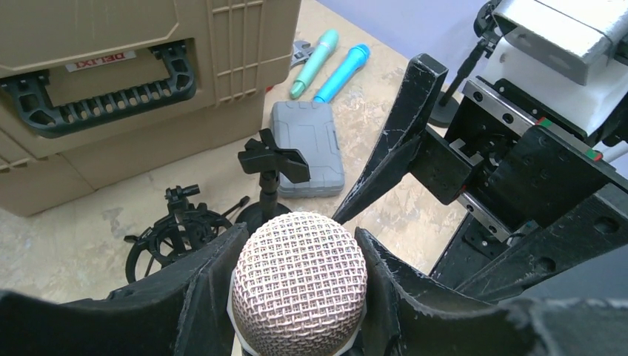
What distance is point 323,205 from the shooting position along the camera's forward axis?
577 mm

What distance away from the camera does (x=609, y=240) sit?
130 mm

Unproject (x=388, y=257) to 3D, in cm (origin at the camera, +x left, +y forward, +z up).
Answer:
(-2.3, 10.4, -2.5)

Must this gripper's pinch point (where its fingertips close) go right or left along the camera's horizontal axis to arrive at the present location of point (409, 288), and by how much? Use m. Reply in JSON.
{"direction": "right", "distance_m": 0.031}

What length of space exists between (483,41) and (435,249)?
1.331ft

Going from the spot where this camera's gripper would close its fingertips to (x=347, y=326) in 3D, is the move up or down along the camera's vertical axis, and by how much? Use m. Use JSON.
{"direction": "down", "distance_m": 0.020}

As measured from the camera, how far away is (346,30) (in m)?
0.860

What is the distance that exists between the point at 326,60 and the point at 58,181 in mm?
593

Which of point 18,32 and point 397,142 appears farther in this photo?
point 18,32

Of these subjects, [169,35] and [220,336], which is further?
[169,35]

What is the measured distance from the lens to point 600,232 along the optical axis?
0.132m

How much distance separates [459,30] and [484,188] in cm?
66.1

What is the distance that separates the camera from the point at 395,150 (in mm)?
200

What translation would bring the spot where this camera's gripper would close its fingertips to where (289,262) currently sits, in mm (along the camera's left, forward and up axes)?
(1, -48, -2)

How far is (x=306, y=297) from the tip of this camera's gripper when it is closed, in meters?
0.054

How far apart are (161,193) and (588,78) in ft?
1.838

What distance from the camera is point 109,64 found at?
0.292 meters

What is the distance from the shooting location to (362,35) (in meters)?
0.859

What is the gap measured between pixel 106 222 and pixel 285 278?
518 millimetres

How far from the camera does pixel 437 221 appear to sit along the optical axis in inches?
23.60

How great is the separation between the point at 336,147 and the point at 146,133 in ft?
1.028

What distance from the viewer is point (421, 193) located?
62.6cm

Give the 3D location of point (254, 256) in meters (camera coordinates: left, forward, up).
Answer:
(0.021, 0.103, -0.025)

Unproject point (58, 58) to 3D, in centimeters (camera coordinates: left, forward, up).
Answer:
(21.3, 25.7, 10.0)

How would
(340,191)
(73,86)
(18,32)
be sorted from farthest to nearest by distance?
(340,191), (73,86), (18,32)

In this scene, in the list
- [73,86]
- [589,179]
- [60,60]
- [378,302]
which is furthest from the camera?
[73,86]

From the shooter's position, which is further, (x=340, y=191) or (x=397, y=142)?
(x=340, y=191)
